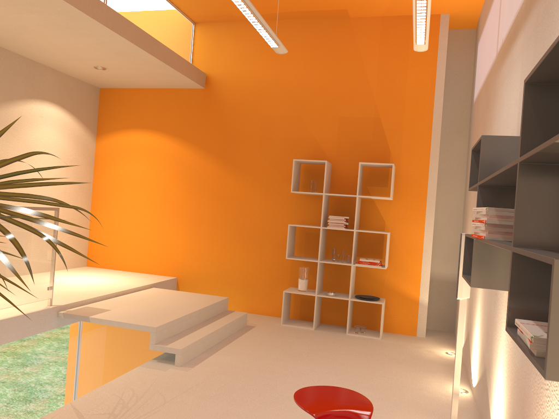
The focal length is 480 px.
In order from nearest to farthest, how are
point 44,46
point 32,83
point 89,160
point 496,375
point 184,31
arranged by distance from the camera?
point 496,375
point 44,46
point 32,83
point 184,31
point 89,160

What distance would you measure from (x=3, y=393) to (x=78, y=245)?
3.10 m

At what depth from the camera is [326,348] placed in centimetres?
497

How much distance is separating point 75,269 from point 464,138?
547 centimetres

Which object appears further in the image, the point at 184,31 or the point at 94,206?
the point at 94,206

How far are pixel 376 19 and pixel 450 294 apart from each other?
3553 mm

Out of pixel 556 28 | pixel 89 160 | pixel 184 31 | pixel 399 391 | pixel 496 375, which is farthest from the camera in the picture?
pixel 89 160

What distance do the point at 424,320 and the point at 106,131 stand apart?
5030 millimetres

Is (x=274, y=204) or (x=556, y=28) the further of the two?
(x=274, y=204)

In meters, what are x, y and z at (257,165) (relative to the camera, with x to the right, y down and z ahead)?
(-0.28, -0.58, 6.35)

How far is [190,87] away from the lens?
658 centimetres

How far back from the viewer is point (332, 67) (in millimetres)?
6104

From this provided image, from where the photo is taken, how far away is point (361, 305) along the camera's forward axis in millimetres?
5941

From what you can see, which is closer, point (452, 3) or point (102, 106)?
point (452, 3)

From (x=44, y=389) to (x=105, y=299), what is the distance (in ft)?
3.39

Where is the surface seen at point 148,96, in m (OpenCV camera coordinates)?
(-1.84, -1.59, 6.81)

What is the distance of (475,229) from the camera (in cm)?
235

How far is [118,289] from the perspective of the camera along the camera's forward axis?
5.43 meters

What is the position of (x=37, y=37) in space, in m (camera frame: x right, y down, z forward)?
(-2.47, -1.76, 4.95)

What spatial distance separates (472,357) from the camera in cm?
415

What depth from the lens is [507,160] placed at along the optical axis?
2.47 m

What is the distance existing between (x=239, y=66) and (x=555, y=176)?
5.46 meters

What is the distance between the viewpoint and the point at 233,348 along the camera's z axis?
472 cm
